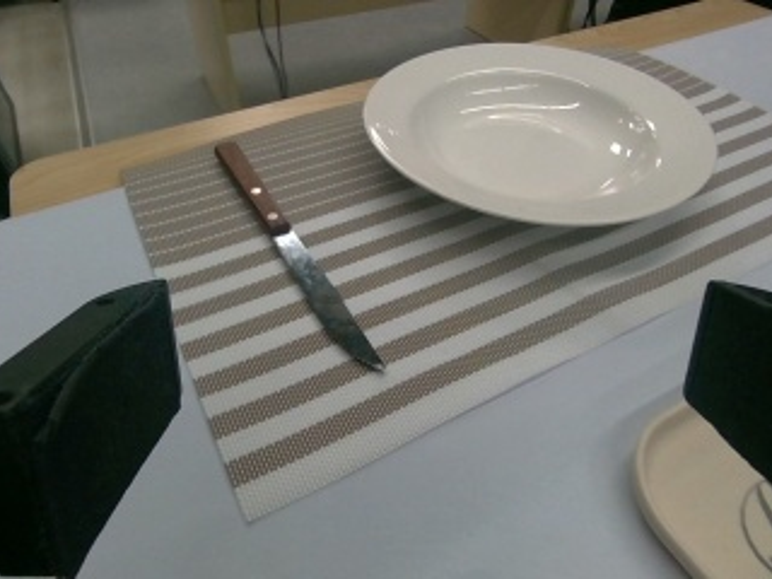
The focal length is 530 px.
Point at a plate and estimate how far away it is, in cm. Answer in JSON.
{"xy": [548, 138], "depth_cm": 35.8}
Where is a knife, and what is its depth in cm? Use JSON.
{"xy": [324, 300], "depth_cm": 26.4}
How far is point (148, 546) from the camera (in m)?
0.19
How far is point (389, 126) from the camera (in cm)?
32.3
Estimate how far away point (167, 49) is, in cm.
202.7
